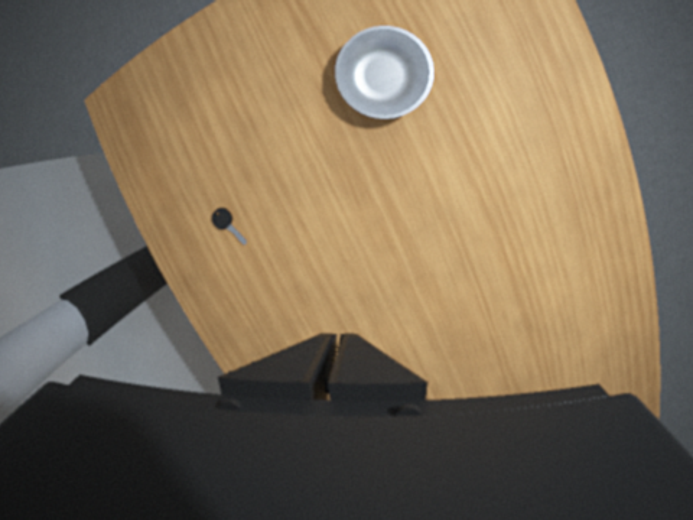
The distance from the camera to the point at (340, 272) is 16.3 in.
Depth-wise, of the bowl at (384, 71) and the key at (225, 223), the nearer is the bowl.
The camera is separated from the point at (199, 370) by 27.0 in.
